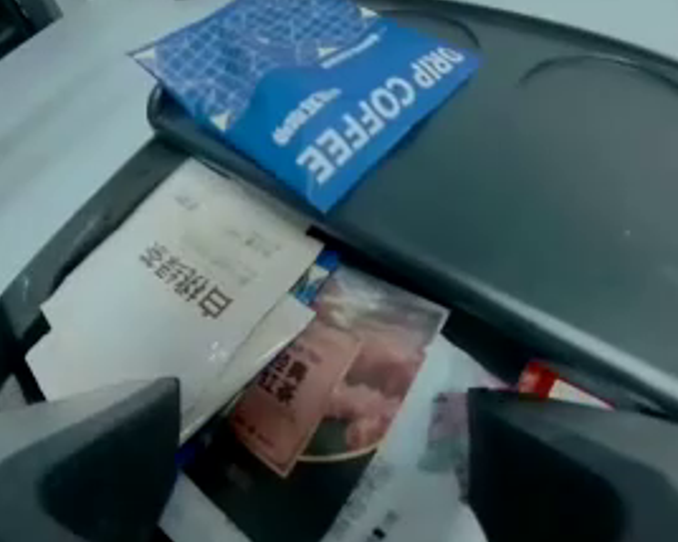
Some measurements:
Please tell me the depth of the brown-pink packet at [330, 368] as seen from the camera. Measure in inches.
Roughly 5.1 inches from the viewpoint.
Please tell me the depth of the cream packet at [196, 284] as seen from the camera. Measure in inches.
Roughly 5.4 inches from the viewpoint.
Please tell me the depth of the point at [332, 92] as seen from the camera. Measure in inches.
Roughly 4.6 inches from the viewpoint.
